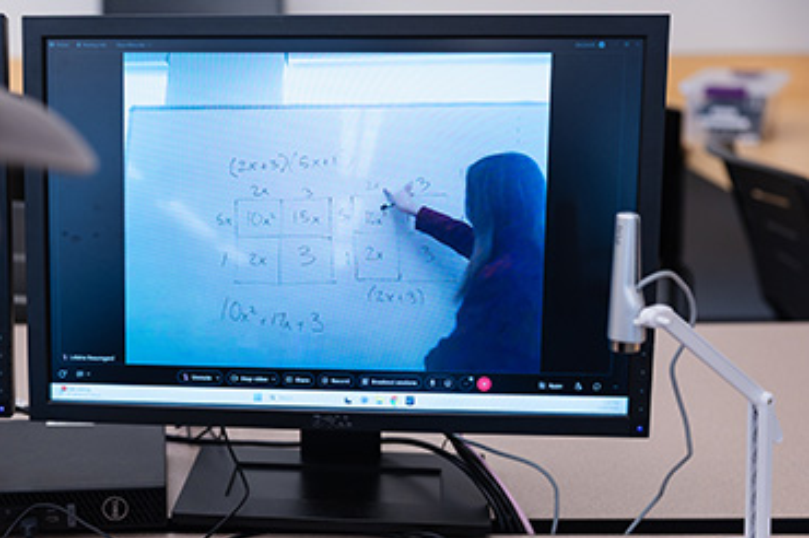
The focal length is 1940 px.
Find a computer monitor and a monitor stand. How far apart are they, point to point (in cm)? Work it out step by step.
Computer monitor: pixel (335, 256), depth ≈ 148.7 cm
Monitor stand: pixel (331, 488), depth ≈ 155.6 cm
Difference across the image ≈ 18.2 cm
Depth difference = 155.6 − 148.7 = 6.9 cm
Total distance = √(difference across the image² + depth difference²) = √(18.2² + 6.9²) = 19.5 cm
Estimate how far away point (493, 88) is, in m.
1.455
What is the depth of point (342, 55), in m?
1.463
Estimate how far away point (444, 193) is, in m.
1.466
